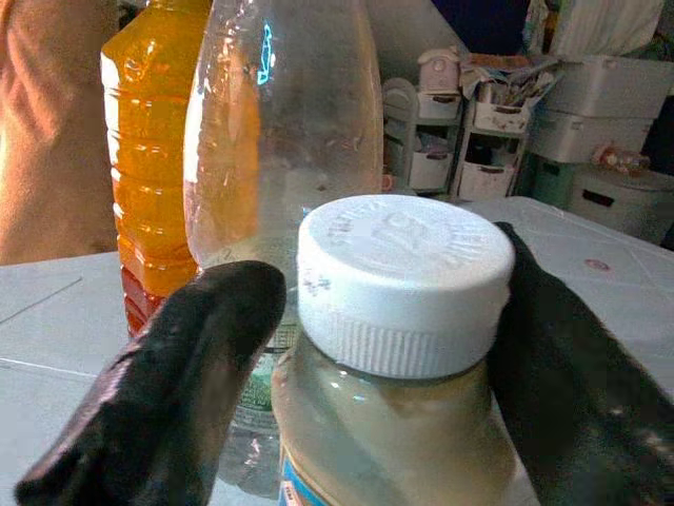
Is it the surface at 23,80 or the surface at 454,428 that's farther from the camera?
The surface at 23,80
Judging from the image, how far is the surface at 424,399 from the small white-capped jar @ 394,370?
0.8 centimetres
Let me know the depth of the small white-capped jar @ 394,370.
6.6 centimetres
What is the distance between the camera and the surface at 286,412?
8.5 centimetres
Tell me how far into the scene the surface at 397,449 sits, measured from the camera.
7.1 centimetres
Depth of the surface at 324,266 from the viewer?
6.6 centimetres
